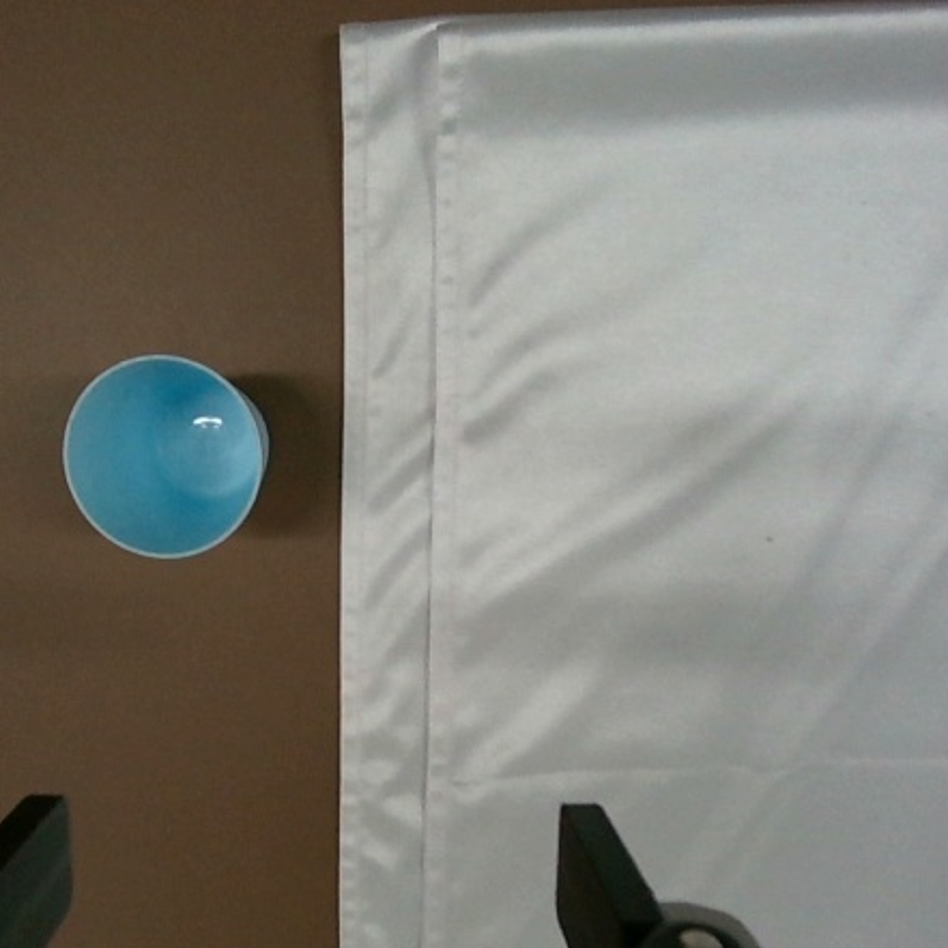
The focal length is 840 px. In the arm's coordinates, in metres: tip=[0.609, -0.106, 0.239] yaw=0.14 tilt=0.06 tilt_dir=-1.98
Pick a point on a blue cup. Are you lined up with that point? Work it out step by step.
Blue cup: at (168, 446)
Going straight down, the gripper lands at: (362, 584)
Error right in the image ≈ -0.090 m
Error up in the image ≈ 0.068 m
Image right, in the arm's axes = (cos(yaw), sin(yaw)) = (cos(0.14), sin(0.14)) = (0.990, 0.140)
Image up, in the arm's axes = (-sin(yaw), cos(yaw)) = (-0.140, 0.990)
Move = error right × image right + error up × image up = -0.090 × (0.990, 0.140) + 0.068 × (-0.140, 0.990) = (-0.099, 0.055) m
New position = tip + move = (0.609, -0.106) + (-0.099, 0.055) = (0.510, -0.051) m
Distance to move = √((-0.099)² + 0.055²) = 0.113 m
Lined up (within 0.02 m)? 0.113 ≥ 0.02, so no
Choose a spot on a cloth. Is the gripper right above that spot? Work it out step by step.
Cloth: at (697, 450)
Going straight down, the gripper lands at: (362, 584)
Error right in the image ≈ 0.158 m
Error up in the image ≈ 0.062 m
Image right, in the arm's axes = (cos(yaw), sin(yaw)) = (cos(0.14), sin(0.14)) = (0.990, 0.140)
Image up, in the arm's axes = (-sin(yaw), cos(yaw)) = (-0.140, 0.990)
Move = error right × image right + error up × image up = 0.158 × (0.990, 0.140) + 0.062 × (-0.140, 0.990) = (0.148, 0.083) m
New position = tip + move = (0.609, -0.106) + (0.148, 0.083) = (0.757, -0.023) m
Distance to move = √(0.148² + 0.083²) = 0.170 m
Lined up (within 0.02 m)? 0.170 ≥ 0.02, so no
